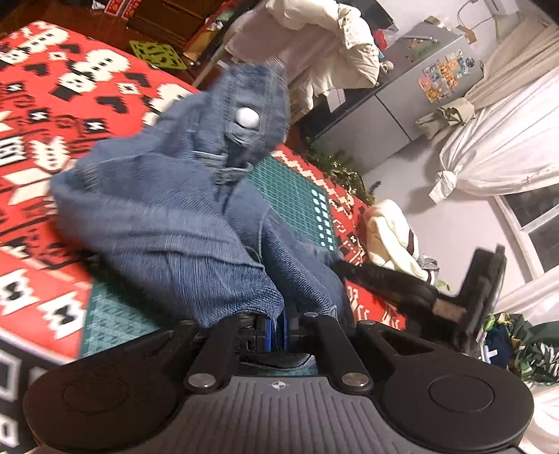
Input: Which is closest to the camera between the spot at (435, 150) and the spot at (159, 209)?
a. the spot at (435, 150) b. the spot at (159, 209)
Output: b
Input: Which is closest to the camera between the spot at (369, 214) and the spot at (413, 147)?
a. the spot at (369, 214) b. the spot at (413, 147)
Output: a
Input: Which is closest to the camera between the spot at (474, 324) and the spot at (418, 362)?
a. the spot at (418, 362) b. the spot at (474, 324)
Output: a
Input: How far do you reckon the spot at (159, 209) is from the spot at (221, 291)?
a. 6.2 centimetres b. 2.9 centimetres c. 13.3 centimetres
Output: a
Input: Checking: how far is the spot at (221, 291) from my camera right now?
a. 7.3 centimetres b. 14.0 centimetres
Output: b
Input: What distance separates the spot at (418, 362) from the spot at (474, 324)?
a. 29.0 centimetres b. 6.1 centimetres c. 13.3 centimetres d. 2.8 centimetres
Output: c
